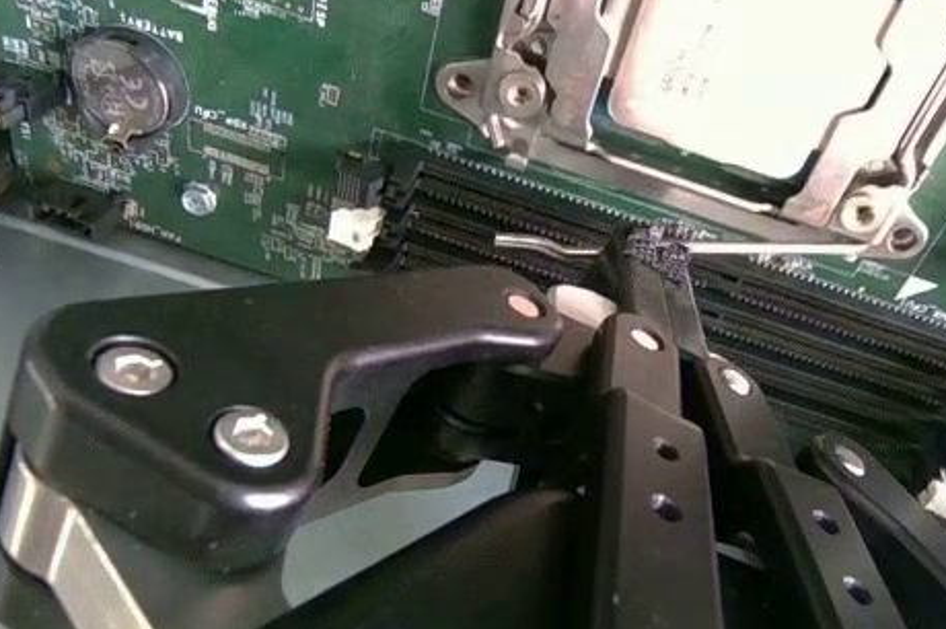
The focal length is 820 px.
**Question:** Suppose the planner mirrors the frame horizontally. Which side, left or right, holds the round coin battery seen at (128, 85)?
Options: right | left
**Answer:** right

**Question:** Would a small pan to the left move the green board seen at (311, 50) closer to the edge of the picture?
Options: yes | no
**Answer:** no

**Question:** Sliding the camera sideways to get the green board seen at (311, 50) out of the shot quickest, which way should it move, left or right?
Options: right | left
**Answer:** right

